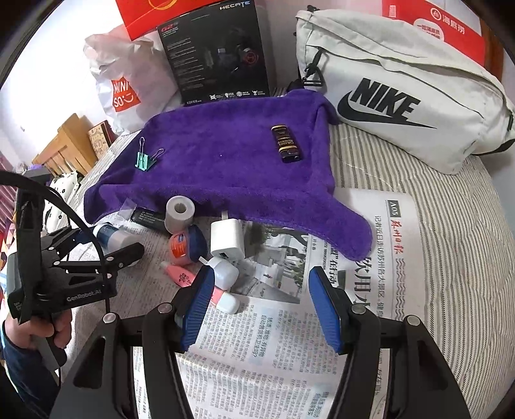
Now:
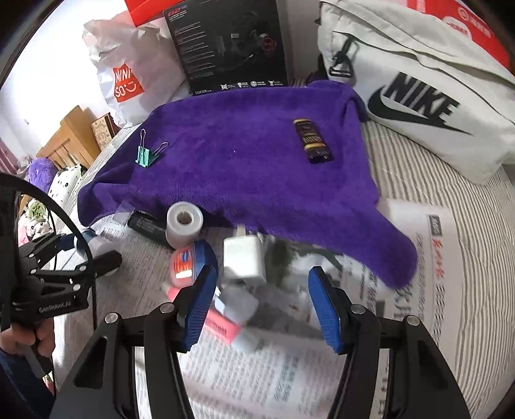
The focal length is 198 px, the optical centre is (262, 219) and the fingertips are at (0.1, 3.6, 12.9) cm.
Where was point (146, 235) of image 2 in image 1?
[147, 226]
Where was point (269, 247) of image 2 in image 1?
[247, 230]
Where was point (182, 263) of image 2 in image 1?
[178, 243]
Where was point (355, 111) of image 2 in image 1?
[325, 115]
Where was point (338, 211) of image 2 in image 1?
[304, 199]
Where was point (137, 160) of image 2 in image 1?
[137, 165]
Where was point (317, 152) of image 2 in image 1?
[288, 153]
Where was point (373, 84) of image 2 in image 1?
[340, 90]
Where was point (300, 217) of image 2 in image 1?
[272, 204]
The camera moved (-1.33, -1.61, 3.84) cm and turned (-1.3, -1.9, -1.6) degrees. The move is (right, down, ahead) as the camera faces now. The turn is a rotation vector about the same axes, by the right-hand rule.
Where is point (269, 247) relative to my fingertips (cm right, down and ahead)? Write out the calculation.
Same point in image 1: (247, 230)
Lens distortion: small
Without the rotation = (247, 230) rotated by (1.3, 1.9, 1.6) degrees = (253, 225)
Disparity in y = 225 - 247 = -22 px
Pixels from centre = 225 - 219 = 6 px
Depth = (focal length * move down - pixels from centre * move ahead) / disparity = (198 * (-1.61) - 6 * 3.84) / (-22) = (-318.78 - 23.04) / (-22) = -341.82 / (-22) = 15.5 cm
Right of the camera = (x - centre x) * depth / focal length = (269 - 262) * 15.5 / 198 = 0.5 cm
Down from the camera = (y - centre y) * depth / focal length = (247 - 219) * 15.5 / 198 = 2.2 cm
From the fingertips = (right, down, depth) - fingertips = (0.5, 2.2, 15.5) - (0.1, 3.6, 12.9) = (0.4, -1.4, 2.6) cm
Between the fingers? no
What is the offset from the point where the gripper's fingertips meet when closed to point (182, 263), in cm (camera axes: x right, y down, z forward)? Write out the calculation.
Same point in image 1: (178, 243)
Lens distortion: small
Without the rotation = (178, 243) rotated by (1.3, 1.9, 1.6) degrees = (185, 236)
Disparity in y = 236 - 263 = -27 px
Pixels from centre = 236 - 219 = 17 px
Depth = (focal length * move down - pixels from centre * move ahead) / disparity = (198 * (-1.61) - 17 * 3.84) / (-27) = (-318.78 - 65.28) / (-27) = -384.06 / (-27) = 14.2 cm
Right of the camera: about -6.1 cm
Down from the camera: about 3.4 cm
From the fingertips = (right, down, depth) - fingertips = (-6.1, 3.4, 14.2) - (0.1, 3.6, 12.9) = (-6.2, -0.2, 1.3) cm
Between the fingers? no
